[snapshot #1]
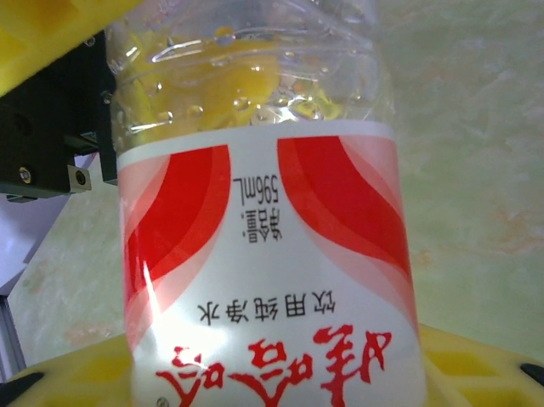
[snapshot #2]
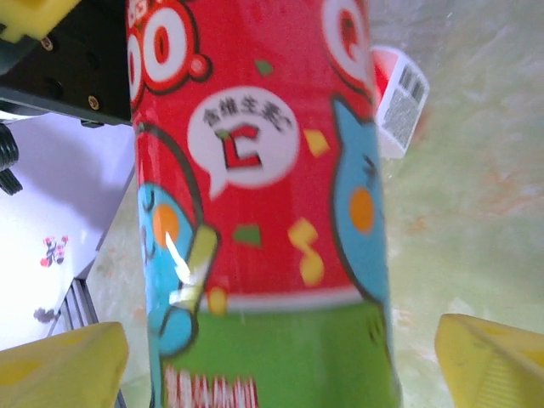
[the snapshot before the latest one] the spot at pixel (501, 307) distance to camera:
0.168 meters
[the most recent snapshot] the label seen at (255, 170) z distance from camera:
0.065 meters
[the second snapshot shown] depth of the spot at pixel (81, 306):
0.599 meters
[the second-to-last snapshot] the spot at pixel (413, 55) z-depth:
0.266 meters
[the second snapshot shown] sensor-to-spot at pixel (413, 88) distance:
0.205 meters
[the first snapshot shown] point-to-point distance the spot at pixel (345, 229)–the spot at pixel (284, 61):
0.033 meters
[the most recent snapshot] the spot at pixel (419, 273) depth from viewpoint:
0.198 meters
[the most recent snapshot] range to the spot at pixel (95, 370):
0.080 meters
